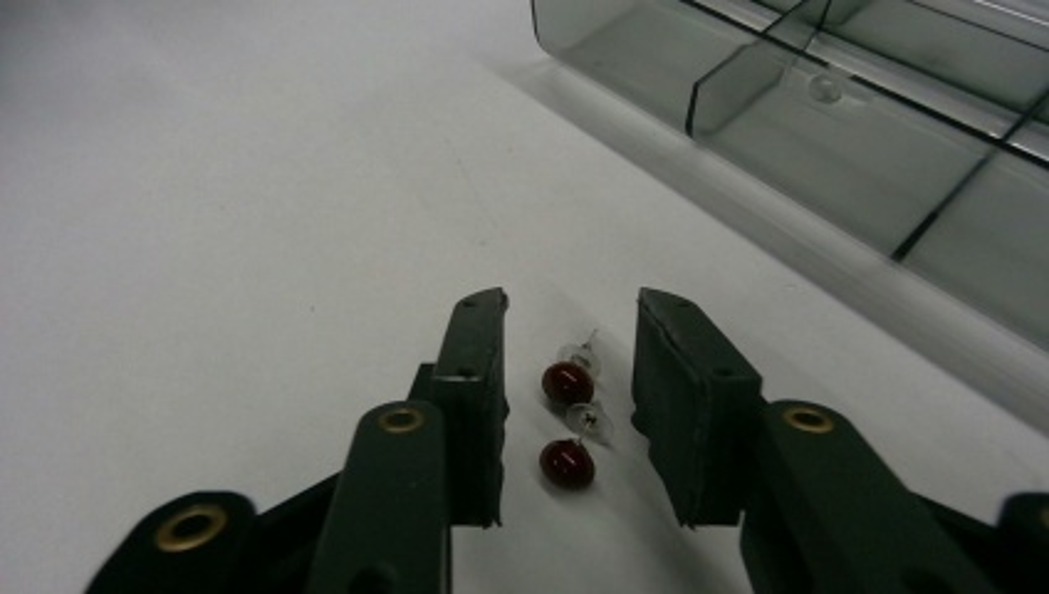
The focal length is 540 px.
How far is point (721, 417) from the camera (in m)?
0.07
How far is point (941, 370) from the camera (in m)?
0.11
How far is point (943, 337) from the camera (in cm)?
11.7
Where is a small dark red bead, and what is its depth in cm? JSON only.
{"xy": [565, 377], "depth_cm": 11.5}
